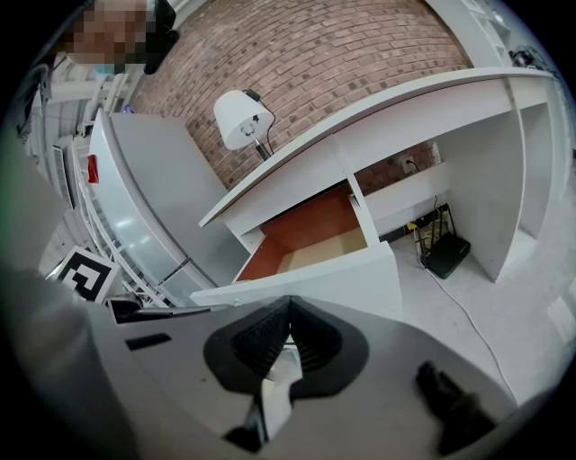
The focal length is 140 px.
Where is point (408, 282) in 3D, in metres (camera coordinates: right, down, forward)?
(0.625, 0.288, 0.556)

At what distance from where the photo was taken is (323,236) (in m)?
0.386

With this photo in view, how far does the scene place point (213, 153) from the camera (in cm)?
80.5

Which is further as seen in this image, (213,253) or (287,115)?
(287,115)

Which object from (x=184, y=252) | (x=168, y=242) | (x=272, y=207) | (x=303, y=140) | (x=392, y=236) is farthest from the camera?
(x=392, y=236)

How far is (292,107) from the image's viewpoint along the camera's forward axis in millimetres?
618

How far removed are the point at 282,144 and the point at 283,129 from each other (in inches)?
3.33

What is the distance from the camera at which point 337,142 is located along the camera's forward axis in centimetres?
19.8

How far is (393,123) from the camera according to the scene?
0.521 ft

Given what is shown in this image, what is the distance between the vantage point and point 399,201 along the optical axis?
569mm

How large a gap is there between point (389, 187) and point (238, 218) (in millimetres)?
664

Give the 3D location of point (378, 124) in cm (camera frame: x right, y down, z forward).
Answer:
(14.6, -17.0, 16.7)

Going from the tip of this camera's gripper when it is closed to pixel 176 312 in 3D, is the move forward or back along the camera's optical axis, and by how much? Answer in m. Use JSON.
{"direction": "back", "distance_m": 0.025}

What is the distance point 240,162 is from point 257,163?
0.121 m

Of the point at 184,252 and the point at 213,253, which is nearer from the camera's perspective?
the point at 184,252

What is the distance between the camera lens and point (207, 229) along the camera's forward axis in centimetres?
59.3

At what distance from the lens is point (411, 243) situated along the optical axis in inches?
27.40

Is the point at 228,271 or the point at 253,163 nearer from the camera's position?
the point at 228,271

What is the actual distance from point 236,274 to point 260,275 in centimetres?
34.6

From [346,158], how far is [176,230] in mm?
610

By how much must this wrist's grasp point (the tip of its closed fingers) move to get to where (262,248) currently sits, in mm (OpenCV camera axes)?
(-74, 8, 293)

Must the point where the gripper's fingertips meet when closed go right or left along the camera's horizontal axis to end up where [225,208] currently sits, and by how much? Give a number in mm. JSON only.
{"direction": "left", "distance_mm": 146}

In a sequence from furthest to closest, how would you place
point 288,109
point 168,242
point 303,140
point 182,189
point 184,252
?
point 288,109
point 182,189
point 184,252
point 168,242
point 303,140

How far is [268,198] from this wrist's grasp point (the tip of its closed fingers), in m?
0.215

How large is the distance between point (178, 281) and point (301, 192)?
0.618 meters

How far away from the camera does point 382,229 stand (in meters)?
0.777

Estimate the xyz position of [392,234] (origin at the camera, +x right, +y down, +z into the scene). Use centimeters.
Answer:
(69.6, 4.6, 79.0)
